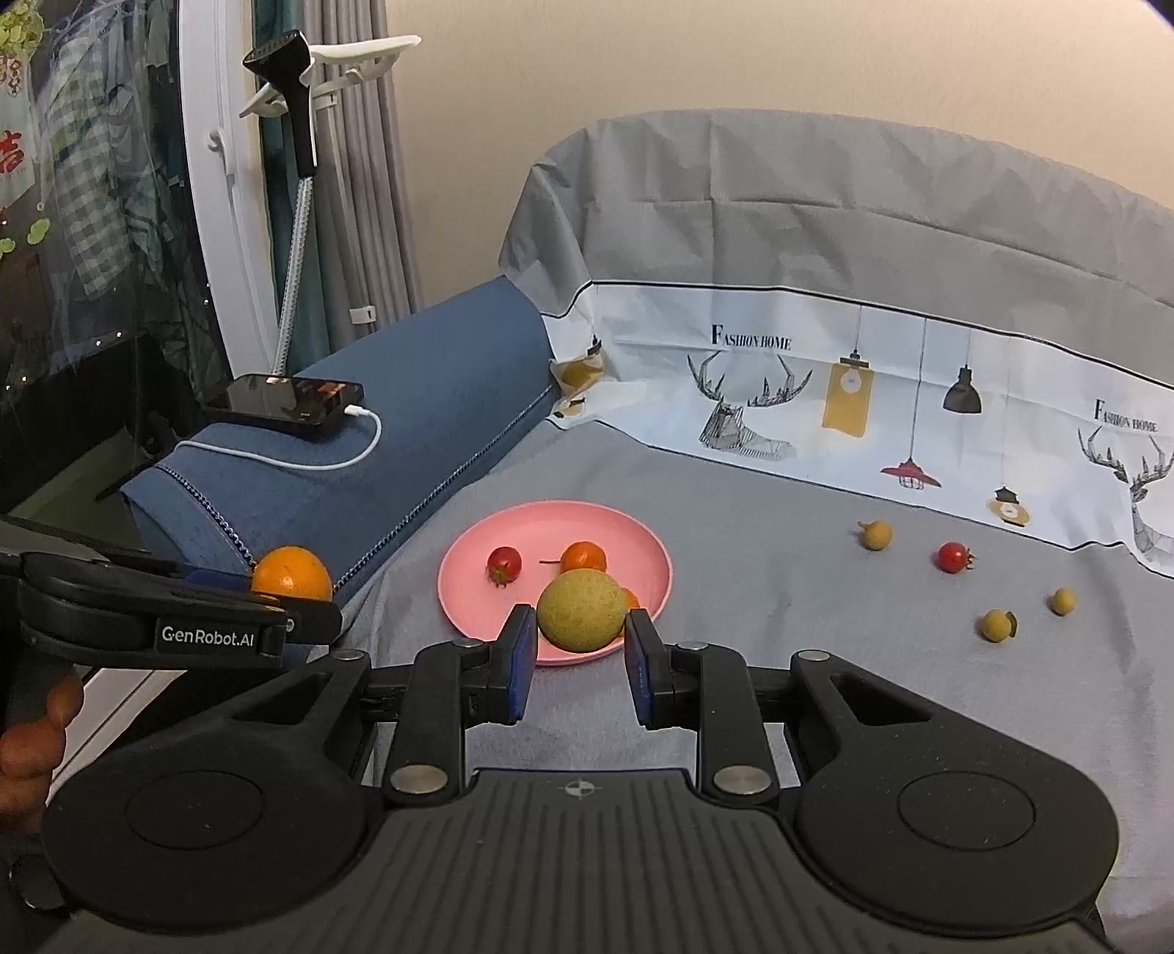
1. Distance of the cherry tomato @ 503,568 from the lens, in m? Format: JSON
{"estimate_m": 0.472}
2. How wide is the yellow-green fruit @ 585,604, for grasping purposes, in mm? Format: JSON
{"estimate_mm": 24}
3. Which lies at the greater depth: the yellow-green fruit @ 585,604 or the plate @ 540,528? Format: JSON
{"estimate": "plate"}
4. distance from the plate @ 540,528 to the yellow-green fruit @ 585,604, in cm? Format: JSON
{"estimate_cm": 39.6}
